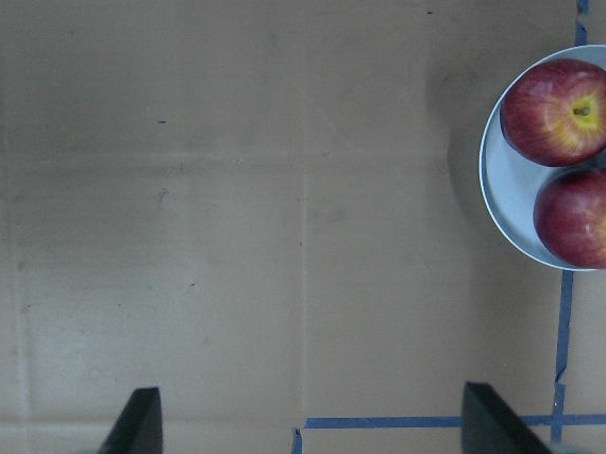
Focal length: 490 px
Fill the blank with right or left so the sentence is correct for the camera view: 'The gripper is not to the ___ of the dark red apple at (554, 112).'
right
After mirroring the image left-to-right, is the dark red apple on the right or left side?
left
